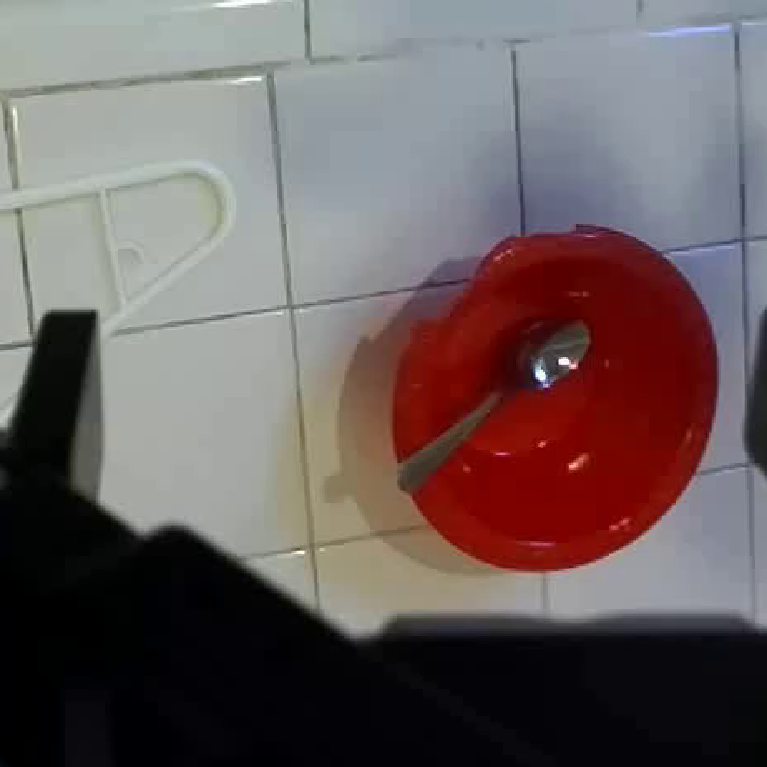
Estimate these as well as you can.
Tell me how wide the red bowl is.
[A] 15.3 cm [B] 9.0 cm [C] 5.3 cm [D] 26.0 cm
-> A
